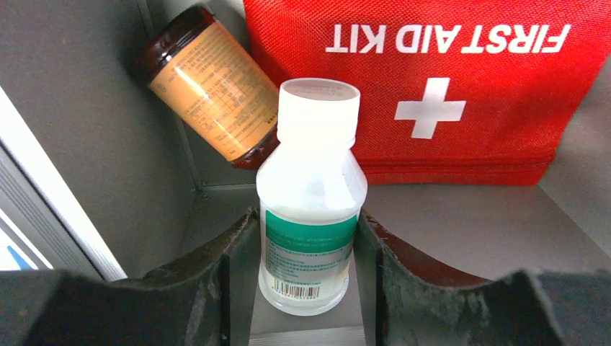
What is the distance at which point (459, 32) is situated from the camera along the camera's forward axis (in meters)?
0.143

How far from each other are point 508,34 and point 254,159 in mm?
133

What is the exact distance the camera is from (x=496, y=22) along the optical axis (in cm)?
14.1

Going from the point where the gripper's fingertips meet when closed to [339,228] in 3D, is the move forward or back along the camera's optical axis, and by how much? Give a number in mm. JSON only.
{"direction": "back", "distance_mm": 32}

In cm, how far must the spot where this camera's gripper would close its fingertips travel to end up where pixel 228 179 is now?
9.2

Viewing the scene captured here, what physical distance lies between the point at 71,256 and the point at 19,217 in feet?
0.068

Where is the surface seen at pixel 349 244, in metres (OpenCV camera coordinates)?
(0.017, 0.028, 0.128)

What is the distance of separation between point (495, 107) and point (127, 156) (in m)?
0.181

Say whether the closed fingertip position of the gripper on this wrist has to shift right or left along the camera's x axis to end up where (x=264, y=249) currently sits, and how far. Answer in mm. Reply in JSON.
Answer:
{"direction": "left", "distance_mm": 18}

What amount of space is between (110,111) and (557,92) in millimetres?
217

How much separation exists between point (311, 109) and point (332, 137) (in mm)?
12

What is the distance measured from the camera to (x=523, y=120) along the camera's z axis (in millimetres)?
177

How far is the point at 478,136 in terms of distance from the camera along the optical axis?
7.08 inches

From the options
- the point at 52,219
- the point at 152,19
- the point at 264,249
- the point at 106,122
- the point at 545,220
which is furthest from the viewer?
the point at 545,220

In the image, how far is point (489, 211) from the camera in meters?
0.201

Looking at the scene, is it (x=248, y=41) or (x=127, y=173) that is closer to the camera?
(x=127, y=173)

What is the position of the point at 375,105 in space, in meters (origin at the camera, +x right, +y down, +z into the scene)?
(0.035, -0.037, 0.164)

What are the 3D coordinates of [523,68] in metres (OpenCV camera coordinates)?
(0.108, -0.055, 0.155)

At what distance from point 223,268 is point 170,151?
0.116m

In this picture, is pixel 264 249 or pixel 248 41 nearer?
pixel 264 249

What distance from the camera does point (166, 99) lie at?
0.437 ft

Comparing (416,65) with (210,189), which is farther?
(210,189)

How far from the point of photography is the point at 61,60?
0.286 ft

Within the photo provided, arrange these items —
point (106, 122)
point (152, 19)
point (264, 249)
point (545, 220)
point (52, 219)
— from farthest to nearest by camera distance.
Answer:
point (545, 220), point (152, 19), point (264, 249), point (106, 122), point (52, 219)

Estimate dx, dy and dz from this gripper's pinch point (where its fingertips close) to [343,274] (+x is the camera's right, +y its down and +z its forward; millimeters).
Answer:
(16, 25, -13)

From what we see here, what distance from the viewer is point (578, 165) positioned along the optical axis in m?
0.187

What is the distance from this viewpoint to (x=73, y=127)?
8.9cm
